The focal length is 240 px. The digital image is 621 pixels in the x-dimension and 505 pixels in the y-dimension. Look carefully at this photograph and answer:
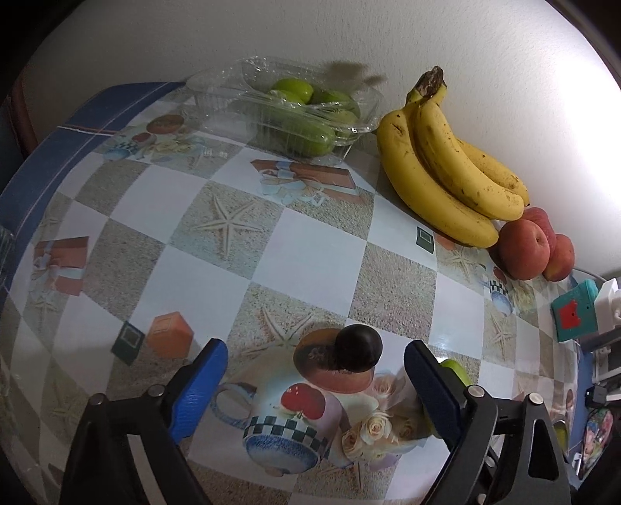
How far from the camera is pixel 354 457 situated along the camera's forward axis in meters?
0.12

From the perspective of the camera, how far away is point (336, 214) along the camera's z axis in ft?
0.60

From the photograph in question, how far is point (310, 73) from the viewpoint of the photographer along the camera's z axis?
220 mm

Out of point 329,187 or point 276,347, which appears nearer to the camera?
point 276,347

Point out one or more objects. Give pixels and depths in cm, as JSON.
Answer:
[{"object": "dark round fruit", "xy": [359, 345], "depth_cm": 12.6}]

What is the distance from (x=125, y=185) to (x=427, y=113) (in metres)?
0.27

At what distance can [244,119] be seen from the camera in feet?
0.61

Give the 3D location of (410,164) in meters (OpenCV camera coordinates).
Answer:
(0.084, -0.096, 0.182)

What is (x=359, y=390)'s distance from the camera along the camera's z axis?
136 mm

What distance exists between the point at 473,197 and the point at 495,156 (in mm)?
151

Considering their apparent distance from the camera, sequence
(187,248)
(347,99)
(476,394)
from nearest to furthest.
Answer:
(476,394), (187,248), (347,99)

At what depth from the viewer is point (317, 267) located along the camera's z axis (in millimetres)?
162

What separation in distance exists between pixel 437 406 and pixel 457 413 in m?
0.01

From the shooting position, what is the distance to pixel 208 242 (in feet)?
0.49

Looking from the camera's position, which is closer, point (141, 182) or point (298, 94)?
point (141, 182)

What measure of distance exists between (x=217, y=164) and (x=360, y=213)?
0.13 m

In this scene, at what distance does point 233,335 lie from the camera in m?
0.13

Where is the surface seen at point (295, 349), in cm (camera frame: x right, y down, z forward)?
(-1.1, 4.6, 13.9)
